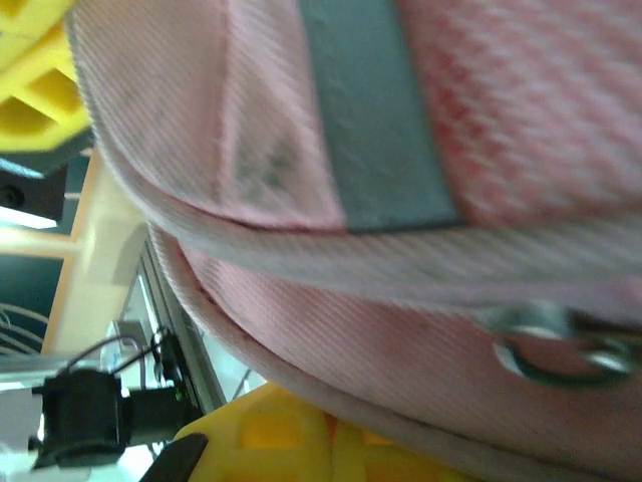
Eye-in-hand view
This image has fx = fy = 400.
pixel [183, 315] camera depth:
514 mm
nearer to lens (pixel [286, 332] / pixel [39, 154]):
pixel [286, 332]
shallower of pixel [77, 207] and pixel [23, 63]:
pixel [23, 63]
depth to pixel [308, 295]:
63 mm
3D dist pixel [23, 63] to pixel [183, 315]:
476 mm
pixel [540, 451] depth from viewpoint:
53 mm
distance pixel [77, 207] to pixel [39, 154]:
582 mm
